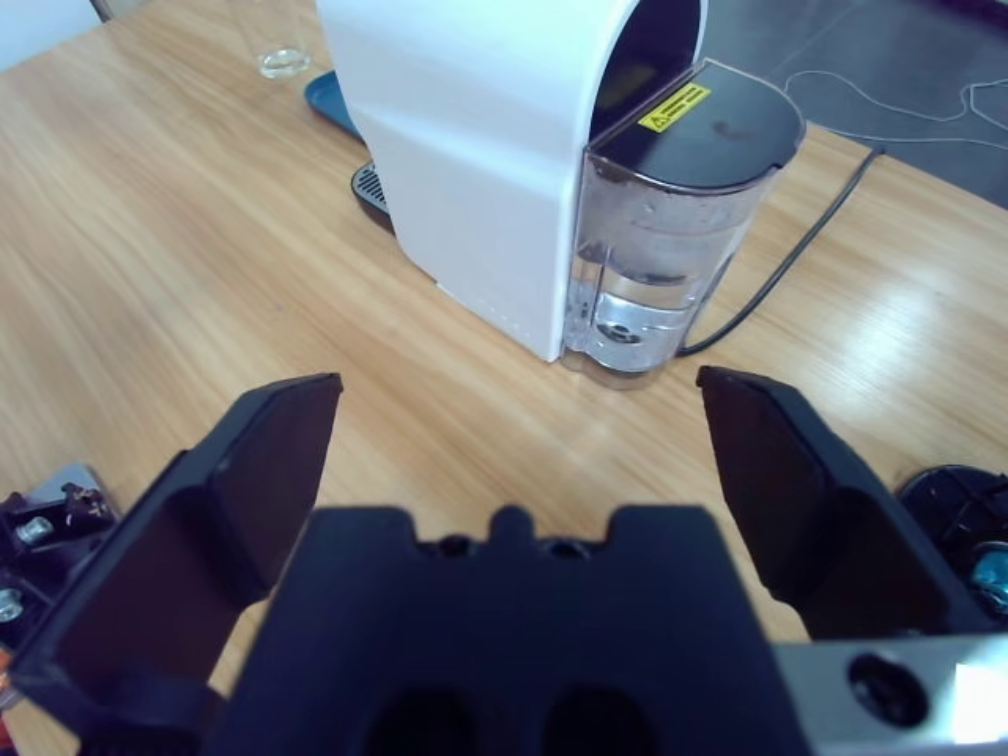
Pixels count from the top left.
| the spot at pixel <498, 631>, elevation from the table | 23.9 centimetres |
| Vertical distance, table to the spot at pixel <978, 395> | 0.0 centimetres |
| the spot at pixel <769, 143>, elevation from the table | 16.7 centimetres |
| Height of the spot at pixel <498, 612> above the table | 23.8 centimetres |
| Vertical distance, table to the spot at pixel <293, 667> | 24.0 centimetres |
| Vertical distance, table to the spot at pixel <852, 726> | 23.8 centimetres |
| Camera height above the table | 29.0 centimetres |
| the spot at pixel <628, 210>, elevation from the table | 14.8 centimetres |
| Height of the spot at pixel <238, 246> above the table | 0.0 centimetres |
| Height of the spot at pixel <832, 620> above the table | 20.6 centimetres |
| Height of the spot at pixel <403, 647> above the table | 24.0 centimetres |
